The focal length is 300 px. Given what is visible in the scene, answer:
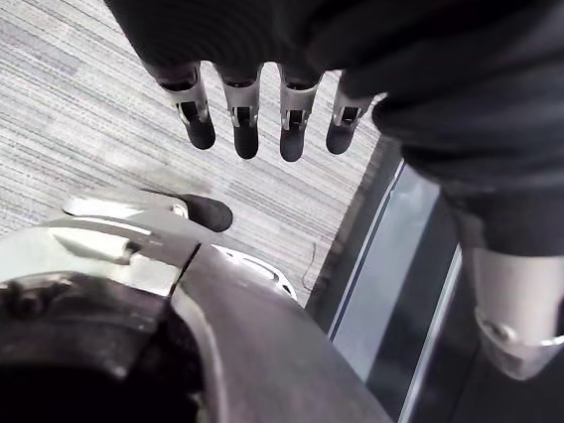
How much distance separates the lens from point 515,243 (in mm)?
69

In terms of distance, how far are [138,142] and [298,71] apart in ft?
1.720

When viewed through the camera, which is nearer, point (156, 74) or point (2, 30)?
point (156, 74)

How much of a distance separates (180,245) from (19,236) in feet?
0.259

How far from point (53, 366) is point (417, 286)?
58.2cm

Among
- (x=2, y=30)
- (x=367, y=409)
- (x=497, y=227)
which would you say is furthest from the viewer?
(x=2, y=30)

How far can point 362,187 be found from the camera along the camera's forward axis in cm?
67.6

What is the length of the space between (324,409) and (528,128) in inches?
3.16

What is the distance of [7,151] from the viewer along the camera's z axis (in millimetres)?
488

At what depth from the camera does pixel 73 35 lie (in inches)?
20.30

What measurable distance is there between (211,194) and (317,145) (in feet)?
0.807

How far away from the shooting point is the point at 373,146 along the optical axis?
69.0cm

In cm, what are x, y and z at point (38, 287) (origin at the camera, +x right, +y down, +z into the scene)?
(-7.8, 2.4, 9.5)

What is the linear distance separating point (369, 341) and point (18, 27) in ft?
2.573

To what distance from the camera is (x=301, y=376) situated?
0.089 metres

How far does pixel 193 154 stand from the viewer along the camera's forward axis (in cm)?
57.4

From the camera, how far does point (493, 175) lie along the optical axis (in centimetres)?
6.2

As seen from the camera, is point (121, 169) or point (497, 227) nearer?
point (497, 227)

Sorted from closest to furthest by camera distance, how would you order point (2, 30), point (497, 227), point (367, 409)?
point (497, 227) → point (367, 409) → point (2, 30)

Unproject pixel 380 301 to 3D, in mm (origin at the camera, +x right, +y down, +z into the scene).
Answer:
(177, 161, 536)

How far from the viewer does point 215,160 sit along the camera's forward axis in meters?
0.587

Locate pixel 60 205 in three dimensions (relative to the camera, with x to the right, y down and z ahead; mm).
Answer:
(-375, -10, 511)

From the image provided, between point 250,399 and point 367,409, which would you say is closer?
point 250,399
